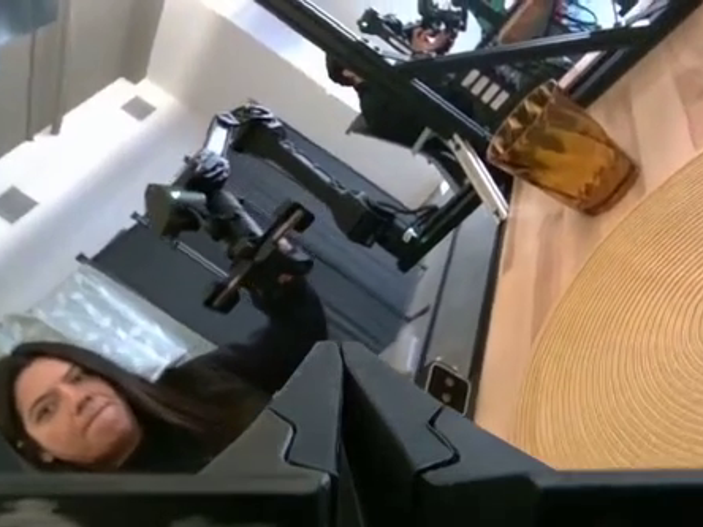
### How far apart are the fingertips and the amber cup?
17.3 inches

